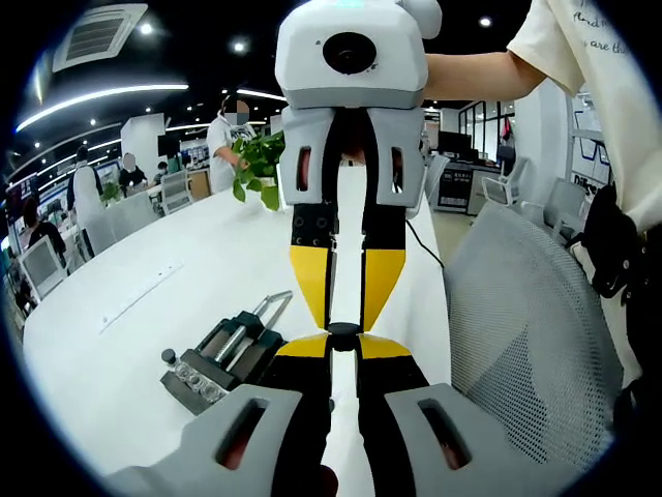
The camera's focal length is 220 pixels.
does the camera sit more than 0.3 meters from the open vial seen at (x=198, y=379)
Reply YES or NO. NO
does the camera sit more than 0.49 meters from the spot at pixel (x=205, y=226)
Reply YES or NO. YES
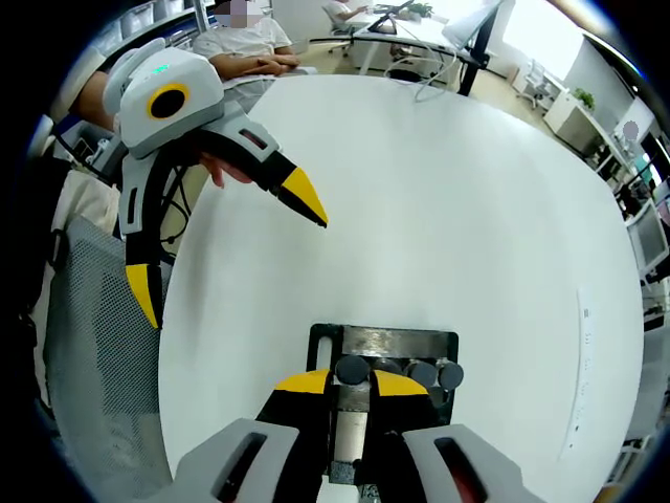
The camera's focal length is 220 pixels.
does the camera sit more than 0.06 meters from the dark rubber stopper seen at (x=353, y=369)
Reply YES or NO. YES
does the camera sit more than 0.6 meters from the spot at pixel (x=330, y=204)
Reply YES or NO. NO
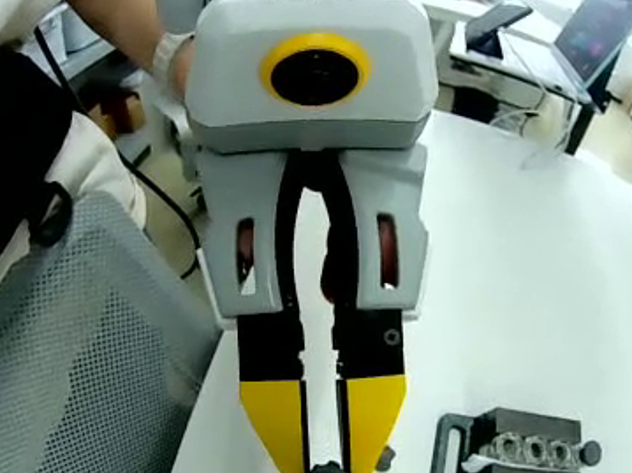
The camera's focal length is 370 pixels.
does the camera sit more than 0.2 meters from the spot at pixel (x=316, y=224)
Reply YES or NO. YES
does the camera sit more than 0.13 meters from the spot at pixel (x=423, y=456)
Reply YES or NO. YES
